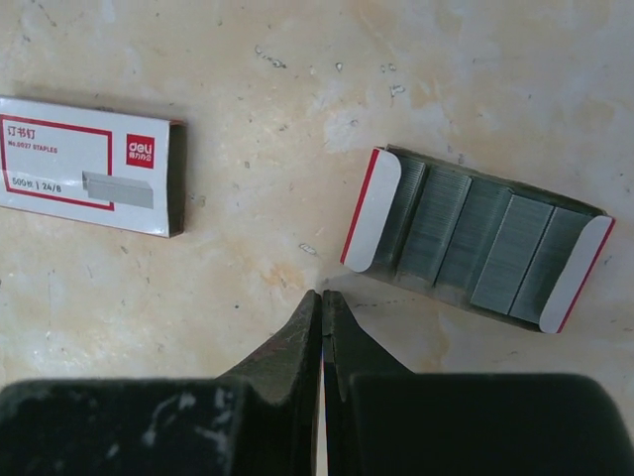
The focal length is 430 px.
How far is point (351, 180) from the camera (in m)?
0.139
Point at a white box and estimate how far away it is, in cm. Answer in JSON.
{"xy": [86, 163], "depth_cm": 14.1}
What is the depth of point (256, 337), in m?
0.162
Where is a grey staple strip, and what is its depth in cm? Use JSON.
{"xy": [124, 190], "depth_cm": 14.1}
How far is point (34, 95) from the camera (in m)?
0.151
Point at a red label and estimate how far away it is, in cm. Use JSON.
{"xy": [139, 143], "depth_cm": 13.6}
